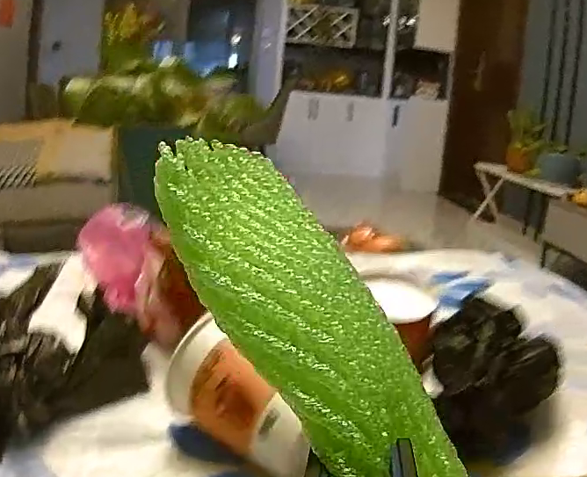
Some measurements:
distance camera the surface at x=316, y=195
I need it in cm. ~395.7 cm
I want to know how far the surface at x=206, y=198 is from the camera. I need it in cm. ~12.9 cm
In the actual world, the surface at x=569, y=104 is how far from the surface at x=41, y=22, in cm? ~441.7 cm
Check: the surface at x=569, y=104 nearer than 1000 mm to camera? no
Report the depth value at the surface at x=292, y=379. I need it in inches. ~4.3 in
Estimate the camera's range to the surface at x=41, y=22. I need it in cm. ~434.0 cm
